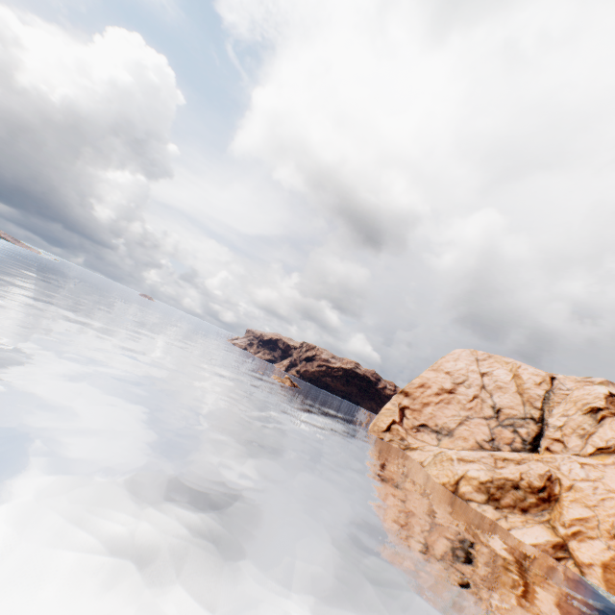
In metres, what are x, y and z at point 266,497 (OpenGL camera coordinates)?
(-2.37, -11.02, -17.86)

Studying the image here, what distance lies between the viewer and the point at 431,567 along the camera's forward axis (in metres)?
18.3

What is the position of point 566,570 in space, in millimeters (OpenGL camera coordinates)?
(24687, -25053, -29312)

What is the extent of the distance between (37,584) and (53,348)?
82.2 ft

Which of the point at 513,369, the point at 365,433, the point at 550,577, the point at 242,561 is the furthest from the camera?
the point at 513,369

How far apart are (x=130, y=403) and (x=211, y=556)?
1487 cm

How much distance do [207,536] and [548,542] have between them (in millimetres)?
39256

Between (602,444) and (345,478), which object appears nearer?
(345,478)

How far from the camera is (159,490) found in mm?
14047

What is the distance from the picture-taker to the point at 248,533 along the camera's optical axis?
45.6 feet

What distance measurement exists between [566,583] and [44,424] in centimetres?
4016

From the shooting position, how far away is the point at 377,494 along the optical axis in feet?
88.4

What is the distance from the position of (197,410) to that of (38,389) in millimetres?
12064

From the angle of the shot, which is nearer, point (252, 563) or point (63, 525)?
point (63, 525)

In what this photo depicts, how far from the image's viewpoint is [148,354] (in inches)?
1689

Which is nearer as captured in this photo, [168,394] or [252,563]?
[252,563]

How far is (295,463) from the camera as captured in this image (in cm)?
2548

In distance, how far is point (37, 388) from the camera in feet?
61.3

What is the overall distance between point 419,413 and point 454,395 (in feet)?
29.6

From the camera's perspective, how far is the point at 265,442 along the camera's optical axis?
2759 centimetres

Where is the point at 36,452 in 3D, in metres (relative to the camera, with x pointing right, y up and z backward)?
(-11.48, -6.14, -13.05)

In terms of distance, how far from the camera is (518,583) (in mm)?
21453

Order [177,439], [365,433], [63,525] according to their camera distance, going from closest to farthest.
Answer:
[63,525] < [177,439] < [365,433]
